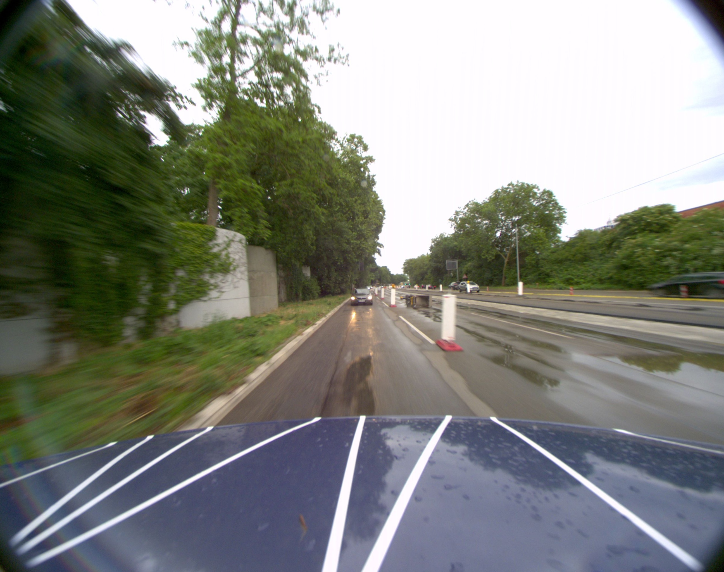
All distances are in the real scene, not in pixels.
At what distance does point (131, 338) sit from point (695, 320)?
18.1 metres

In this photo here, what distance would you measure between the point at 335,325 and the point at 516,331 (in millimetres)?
6707

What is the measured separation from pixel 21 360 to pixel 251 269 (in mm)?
10473

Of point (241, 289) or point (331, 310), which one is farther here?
point (331, 310)

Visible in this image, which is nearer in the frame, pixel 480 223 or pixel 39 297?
pixel 39 297

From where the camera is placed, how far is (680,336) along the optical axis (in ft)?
21.8

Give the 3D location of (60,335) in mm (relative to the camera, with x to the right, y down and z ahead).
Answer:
(-5822, 898, 4888)

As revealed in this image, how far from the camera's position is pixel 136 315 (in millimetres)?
8646

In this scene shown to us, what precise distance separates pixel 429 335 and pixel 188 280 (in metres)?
9.07

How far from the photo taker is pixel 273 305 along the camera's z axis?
1632 cm

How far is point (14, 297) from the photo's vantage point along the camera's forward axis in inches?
180

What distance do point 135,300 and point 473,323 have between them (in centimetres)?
1194

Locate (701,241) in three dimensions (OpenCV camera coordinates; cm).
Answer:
(2551, -356, 1917)

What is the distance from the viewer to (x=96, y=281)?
757cm

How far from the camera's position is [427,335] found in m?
7.98

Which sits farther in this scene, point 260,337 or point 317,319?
point 317,319

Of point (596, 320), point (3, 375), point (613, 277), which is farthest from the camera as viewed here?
point (613, 277)

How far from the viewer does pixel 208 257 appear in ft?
33.5

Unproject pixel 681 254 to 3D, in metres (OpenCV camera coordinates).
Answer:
(25.01, -2.70, 20.01)

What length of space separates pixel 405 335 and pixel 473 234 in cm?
4204

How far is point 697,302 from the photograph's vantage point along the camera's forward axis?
1249cm

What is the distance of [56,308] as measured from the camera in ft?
16.0

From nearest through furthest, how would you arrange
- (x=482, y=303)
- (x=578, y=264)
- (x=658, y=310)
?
(x=658, y=310) < (x=482, y=303) < (x=578, y=264)
